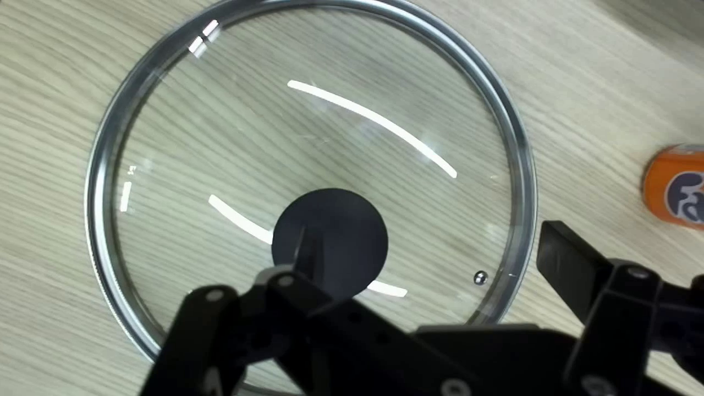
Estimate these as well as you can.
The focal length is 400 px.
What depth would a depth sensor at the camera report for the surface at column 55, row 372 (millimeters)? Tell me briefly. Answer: 261 mm or so.
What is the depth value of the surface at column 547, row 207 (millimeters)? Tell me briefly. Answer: It's roughly 281 mm from the lens.
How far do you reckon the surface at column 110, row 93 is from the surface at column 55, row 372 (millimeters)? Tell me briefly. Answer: Roughly 184 mm.
